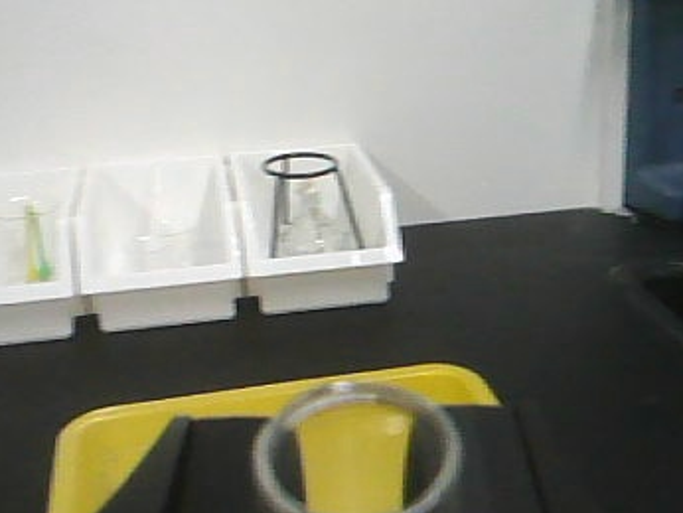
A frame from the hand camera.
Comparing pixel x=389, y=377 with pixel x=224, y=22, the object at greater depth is pixel x=224, y=22.
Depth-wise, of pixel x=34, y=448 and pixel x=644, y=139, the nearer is pixel x=34, y=448.
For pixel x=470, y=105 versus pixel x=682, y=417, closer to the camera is pixel x=682, y=417.
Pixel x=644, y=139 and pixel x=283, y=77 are 0.445 metres apart.
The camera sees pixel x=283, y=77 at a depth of 1.099 metres.
